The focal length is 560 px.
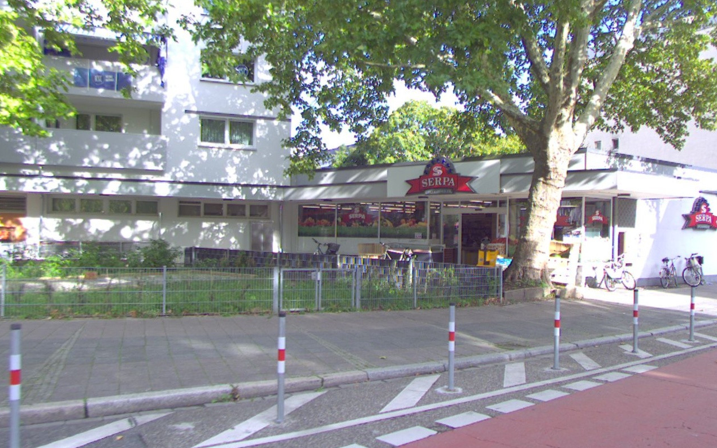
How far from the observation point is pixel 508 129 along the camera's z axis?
64.7 feet

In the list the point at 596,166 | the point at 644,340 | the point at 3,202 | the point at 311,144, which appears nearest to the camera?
the point at 644,340

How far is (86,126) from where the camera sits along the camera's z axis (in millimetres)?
24387

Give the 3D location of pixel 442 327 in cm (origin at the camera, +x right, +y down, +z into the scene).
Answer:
(146, 173, 972)

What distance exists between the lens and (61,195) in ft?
74.4

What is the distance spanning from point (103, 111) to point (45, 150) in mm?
3129

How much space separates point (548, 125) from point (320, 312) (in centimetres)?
729

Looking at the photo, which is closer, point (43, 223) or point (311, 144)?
point (311, 144)

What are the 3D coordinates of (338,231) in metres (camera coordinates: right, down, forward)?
(-0.85, 0.34, 24.17)

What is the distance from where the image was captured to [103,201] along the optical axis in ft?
76.0

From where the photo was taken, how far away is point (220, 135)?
2525 centimetres

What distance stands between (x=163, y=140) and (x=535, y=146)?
50.5 ft

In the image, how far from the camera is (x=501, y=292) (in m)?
13.3

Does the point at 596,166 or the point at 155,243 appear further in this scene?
the point at 155,243

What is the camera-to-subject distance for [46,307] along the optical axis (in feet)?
31.5

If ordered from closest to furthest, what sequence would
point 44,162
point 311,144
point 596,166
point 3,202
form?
point 596,166, point 311,144, point 44,162, point 3,202

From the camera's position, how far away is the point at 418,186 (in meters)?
19.2

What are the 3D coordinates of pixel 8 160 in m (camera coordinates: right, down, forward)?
(-13.55, -2.38, 21.53)

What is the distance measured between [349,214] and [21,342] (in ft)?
56.4

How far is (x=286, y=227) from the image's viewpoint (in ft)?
83.0

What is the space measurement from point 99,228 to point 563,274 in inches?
702

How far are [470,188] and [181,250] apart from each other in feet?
34.5

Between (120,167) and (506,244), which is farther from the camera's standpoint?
(120,167)
